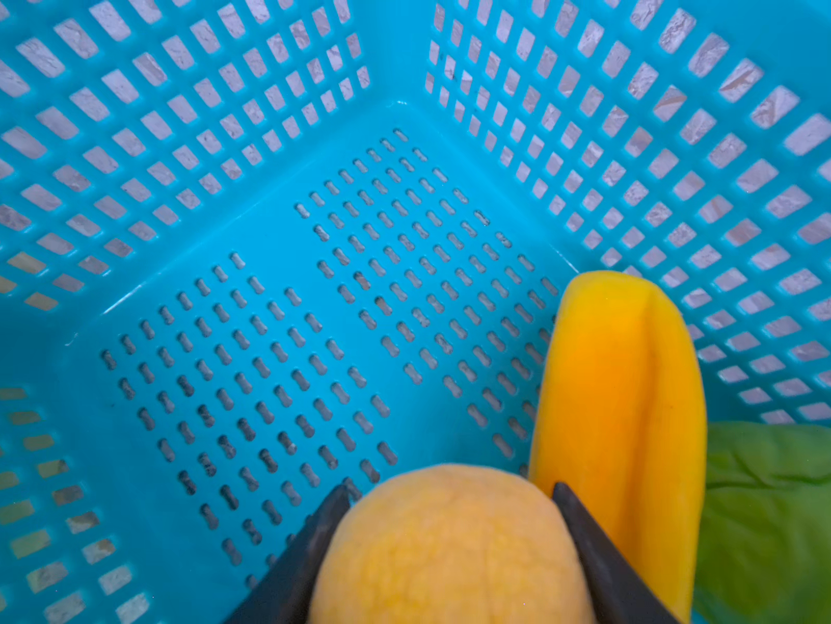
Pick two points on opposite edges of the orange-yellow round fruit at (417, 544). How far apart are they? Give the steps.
True span ≈ 4.8 cm
Endpoints: (331, 544), (573, 544)
Apparent span = 573 - 331 = 242 px
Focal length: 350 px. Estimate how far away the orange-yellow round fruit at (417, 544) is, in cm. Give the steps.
Distance from the camera = focal length * true span / apparent span = 350 * 4.8 / 242 = 6.9 cm
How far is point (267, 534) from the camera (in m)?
0.133
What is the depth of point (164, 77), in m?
0.122
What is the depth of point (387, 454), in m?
0.144
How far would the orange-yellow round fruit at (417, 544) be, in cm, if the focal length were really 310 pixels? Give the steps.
Distance from the camera = focal length * true span / apparent span = 310 * 4.8 / 242 = 6.1 cm
